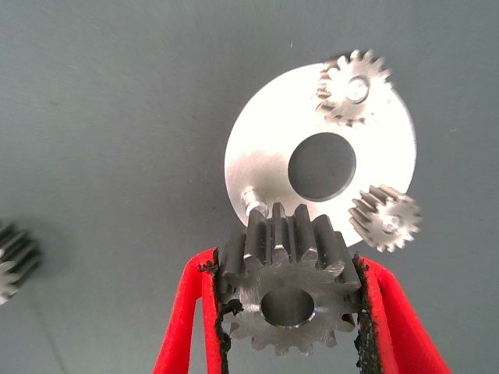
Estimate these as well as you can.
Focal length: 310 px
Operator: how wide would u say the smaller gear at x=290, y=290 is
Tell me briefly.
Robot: Probably around 0.038 metres.
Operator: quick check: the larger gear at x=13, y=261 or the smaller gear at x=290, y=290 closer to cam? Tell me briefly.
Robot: The smaller gear is nearer.
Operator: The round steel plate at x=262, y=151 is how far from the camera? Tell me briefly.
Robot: Approximately 0.218 metres.
